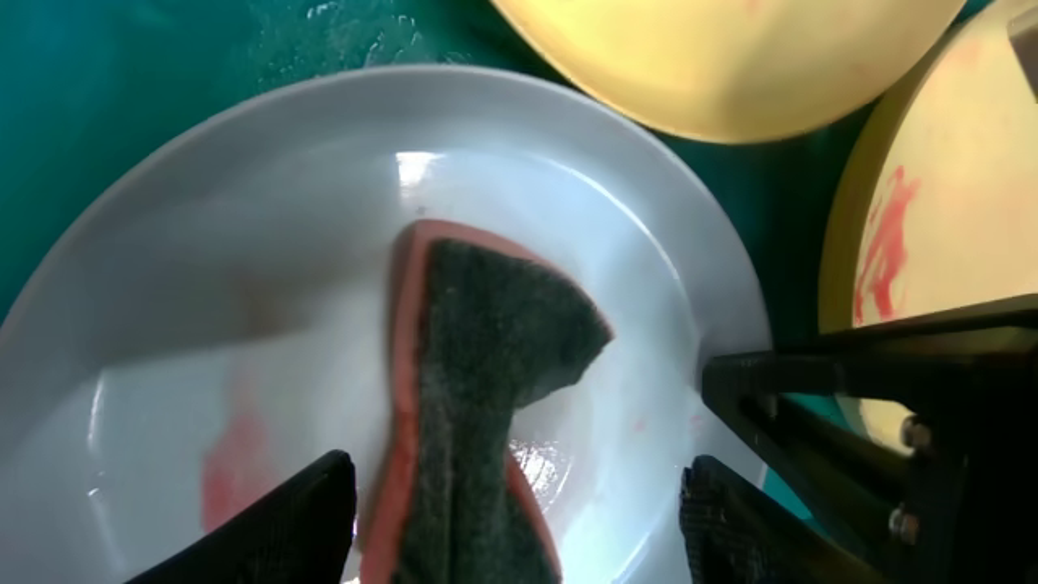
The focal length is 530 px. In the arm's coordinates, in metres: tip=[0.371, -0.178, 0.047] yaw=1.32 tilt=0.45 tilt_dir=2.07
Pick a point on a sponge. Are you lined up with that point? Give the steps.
Sponge: pixel (503, 333)
Going straight down, the gripper lands at: (486, 437)
Offset right in the picture ≈ 0.004 m
Offset up in the picture ≈ 0.023 m
Picture right, in the arm's axes = (cos(yaw), sin(yaw)) = (cos(1.32), sin(1.32)) = (0.248, 0.969)
Picture up, in the arm's axes = (-sin(yaw), cos(yaw)) = (-0.969, 0.248)
Move = offset right · picture right + offset up · picture up = 0.004 · (0.248, 0.969) + 0.023 · (-0.969, 0.248) = (-0.021, 0.010) m
Goal = tip + move = (0.371, -0.178) + (-0.021, 0.010) = (0.350, -0.168) m
Distance to move = √((-0.021)² + 0.010²) = 0.023 m
Lined up (within 0.02 m)? 0.023 ≥ 0.02, so no
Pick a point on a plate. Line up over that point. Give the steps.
Plate: pixel (192, 333)
Going straight down, the gripper lands at: (486, 437)
Offset right in the picture ≈ -0.060 m
Offset up in the picture ≈ 0.021 m
Picture right, in the arm's axes = (cos(yaw), sin(yaw)) = (cos(1.32), sin(1.32)) = (0.248, 0.969)
Picture up, in the arm's axes = (-sin(yaw), cos(yaw)) = (-0.969, 0.248)
Move = offset right · picture right + offset up · picture up = -0.060 · (0.248, 0.969) + 0.021 · (-0.969, 0.248) = (-0.035, -0.053) m
Goal = tip + move = (0.371, -0.178) + (-0.035, -0.053) = (0.336, -0.231) m
Distance to move = √((-0.035)² + (-0.053)²) = 0.064 m
Lined up before the move (within 0.02 m)? 0.064 ≥ 0.02, so no
